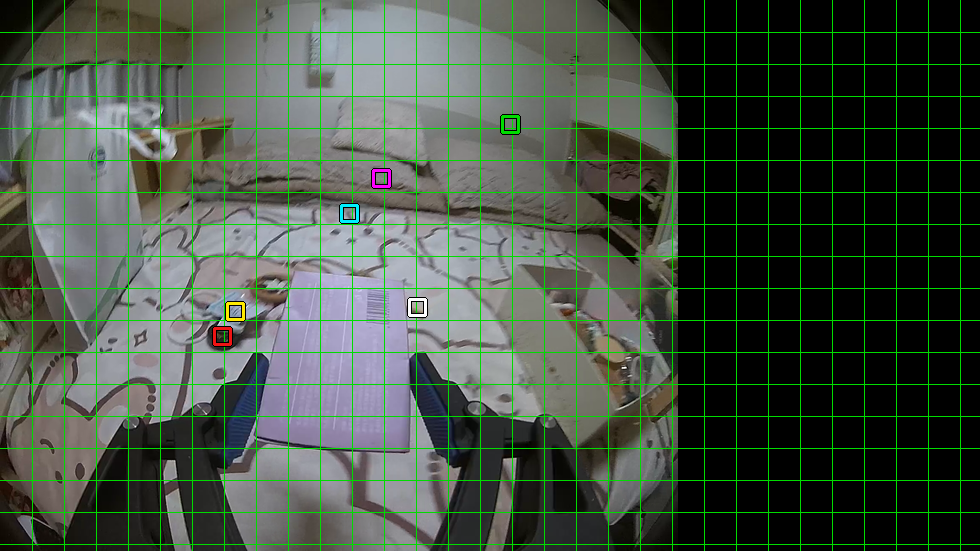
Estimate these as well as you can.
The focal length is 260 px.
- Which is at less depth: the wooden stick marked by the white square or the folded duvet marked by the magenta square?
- the wooden stick
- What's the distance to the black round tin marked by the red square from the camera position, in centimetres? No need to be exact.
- about 35 cm
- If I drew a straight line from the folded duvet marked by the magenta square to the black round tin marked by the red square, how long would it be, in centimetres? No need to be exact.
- about 74 cm
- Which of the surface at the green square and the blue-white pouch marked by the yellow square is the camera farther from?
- the surface at the green square
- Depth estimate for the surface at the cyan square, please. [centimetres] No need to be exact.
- about 75 cm
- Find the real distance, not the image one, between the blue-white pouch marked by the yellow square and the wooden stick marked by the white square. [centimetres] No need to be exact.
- about 30 cm
